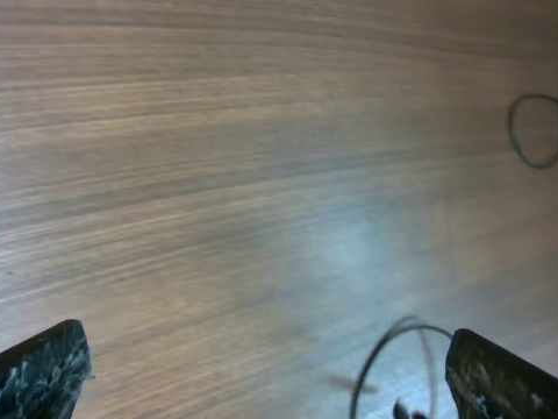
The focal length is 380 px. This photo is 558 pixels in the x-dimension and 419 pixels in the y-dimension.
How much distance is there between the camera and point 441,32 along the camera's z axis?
43.3 centimetres

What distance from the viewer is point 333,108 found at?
0.363 m

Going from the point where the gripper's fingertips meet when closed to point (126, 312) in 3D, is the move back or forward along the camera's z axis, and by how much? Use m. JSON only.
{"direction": "forward", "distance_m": 0.179}

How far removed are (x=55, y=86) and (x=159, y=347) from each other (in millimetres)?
204

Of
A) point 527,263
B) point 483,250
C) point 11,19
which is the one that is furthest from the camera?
point 527,263

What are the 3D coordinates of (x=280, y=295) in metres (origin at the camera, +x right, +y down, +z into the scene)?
(0.001, 0.074, 0.328)

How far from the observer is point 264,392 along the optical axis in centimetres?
31.6

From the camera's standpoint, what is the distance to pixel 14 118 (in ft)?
0.826

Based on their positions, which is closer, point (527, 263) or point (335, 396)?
point (335, 396)

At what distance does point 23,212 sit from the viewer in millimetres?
251

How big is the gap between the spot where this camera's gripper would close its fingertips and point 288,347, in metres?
0.248

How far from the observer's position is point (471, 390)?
85mm

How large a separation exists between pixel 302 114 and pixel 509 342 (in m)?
0.368

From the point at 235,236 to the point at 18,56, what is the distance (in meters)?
0.201

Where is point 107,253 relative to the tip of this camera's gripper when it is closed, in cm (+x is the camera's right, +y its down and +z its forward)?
(-12.2, -0.2, 17.6)

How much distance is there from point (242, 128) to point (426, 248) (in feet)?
0.762

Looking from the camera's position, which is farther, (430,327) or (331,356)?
(430,327)

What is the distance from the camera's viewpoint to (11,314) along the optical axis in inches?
9.61

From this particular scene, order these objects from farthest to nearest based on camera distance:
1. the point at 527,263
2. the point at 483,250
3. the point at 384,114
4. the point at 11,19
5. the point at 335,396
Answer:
the point at 527,263, the point at 483,250, the point at 384,114, the point at 335,396, the point at 11,19

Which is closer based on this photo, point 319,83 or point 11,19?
point 11,19

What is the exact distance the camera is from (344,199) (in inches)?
14.27

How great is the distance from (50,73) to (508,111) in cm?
49.9

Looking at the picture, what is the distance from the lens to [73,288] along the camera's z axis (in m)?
0.261

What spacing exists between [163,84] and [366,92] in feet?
0.655

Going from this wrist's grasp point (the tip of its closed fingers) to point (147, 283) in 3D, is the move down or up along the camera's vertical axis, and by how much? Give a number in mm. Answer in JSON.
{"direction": "down", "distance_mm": 22}

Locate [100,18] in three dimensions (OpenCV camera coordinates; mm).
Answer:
(-134, -143, 278)

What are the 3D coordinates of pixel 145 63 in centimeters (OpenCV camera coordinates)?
(-10.4, -11.4, 29.1)
